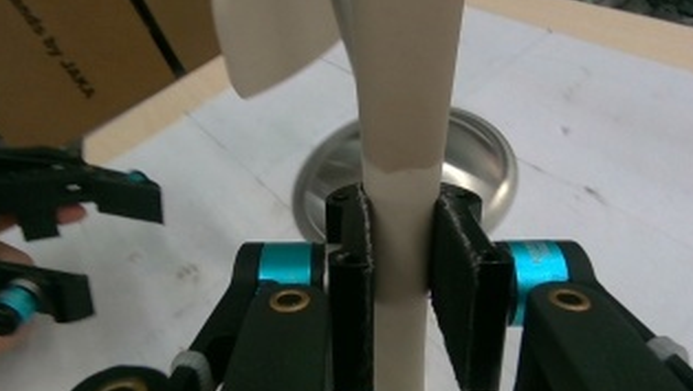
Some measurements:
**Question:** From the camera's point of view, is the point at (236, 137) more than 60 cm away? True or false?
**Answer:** false

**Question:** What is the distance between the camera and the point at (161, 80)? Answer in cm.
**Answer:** 184.8 cm, roughly.

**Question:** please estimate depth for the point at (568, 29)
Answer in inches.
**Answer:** Its depth is about 16.2 in.

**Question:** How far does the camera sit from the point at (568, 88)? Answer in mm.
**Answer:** The camera is 332 mm from the point at (568, 88).

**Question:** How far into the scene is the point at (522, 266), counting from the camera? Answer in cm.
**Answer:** About 7.7 cm from the camera.

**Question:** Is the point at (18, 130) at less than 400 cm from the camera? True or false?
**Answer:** true

